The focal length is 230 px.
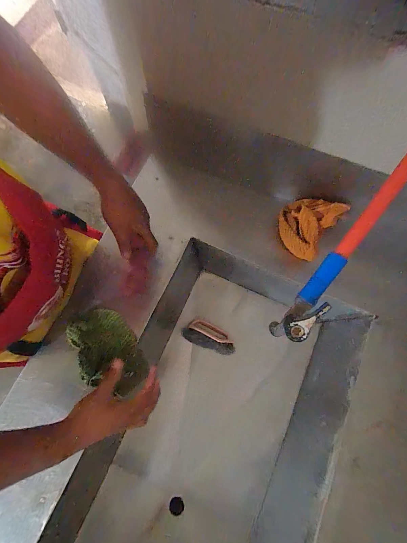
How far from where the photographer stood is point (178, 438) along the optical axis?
69.1cm

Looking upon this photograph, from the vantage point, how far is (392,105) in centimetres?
34.4

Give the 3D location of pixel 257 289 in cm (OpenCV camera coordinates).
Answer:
(16.2, 5.5, 69.4)

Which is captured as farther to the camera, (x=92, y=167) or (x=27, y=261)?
(x=92, y=167)

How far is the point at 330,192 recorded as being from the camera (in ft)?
1.721

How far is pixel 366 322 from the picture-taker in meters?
0.577

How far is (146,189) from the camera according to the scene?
641mm

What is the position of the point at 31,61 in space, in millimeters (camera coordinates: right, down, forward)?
(-259, -316, 345)

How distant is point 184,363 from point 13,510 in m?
0.463

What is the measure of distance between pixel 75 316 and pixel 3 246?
0.270 m

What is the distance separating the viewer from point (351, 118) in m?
0.382

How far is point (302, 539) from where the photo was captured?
50.6cm

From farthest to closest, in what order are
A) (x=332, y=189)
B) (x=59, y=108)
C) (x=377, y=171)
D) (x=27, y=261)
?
(x=332, y=189), (x=377, y=171), (x=59, y=108), (x=27, y=261)

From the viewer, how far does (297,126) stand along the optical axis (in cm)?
42.3

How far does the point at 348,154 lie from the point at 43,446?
0.754m

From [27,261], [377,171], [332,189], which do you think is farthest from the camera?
[332,189]

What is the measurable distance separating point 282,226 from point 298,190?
90 mm

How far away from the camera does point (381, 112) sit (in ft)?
1.173

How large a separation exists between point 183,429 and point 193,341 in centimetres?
28.0

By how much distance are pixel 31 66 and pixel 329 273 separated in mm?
539

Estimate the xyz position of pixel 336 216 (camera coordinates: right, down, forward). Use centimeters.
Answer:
(29.8, -12.4, 51.6)

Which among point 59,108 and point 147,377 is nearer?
point 59,108

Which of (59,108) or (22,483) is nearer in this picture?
(59,108)
